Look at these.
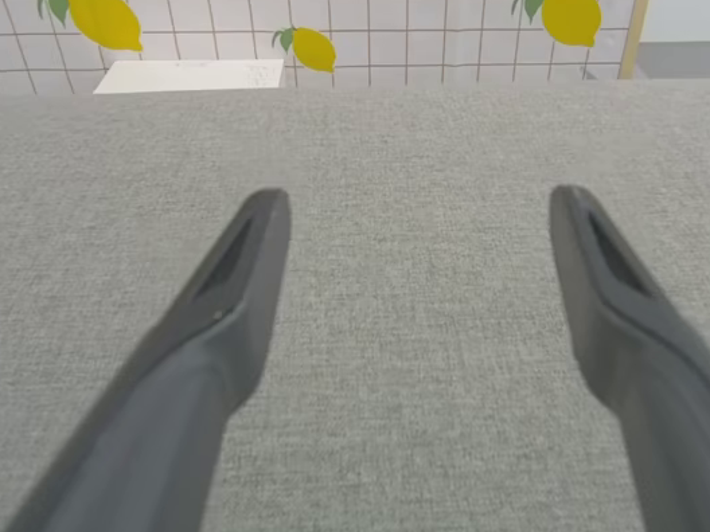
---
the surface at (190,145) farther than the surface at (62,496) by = 23 centimetres
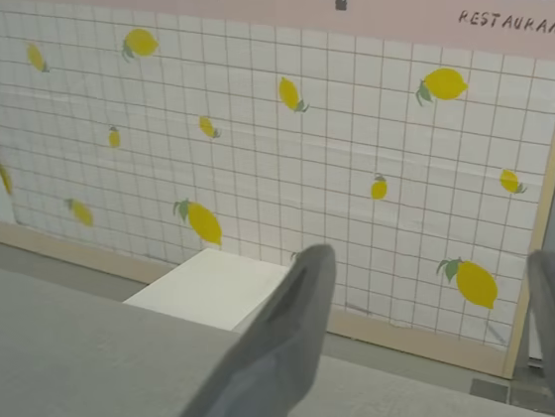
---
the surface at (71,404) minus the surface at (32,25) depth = -72 centimetres
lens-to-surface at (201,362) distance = 47 centimetres
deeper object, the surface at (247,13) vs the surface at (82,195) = The surface at (82,195)
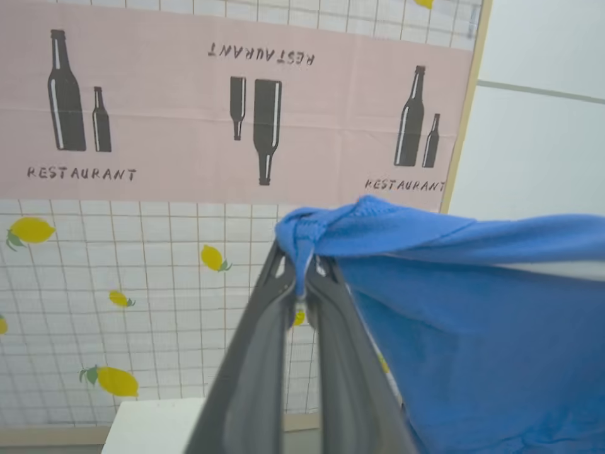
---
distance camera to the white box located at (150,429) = 63 centimetres
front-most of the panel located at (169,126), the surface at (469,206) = The panel located at (169,126)
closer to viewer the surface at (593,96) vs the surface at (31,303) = The surface at (31,303)
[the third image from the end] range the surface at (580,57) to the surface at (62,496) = 89 centimetres
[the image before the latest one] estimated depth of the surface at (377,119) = 84 centimetres
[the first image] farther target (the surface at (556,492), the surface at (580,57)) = The surface at (580,57)
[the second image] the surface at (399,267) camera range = 91 centimetres
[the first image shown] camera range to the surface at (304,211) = 25 centimetres
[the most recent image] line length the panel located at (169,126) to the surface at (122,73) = 10 centimetres
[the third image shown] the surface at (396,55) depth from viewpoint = 54 centimetres
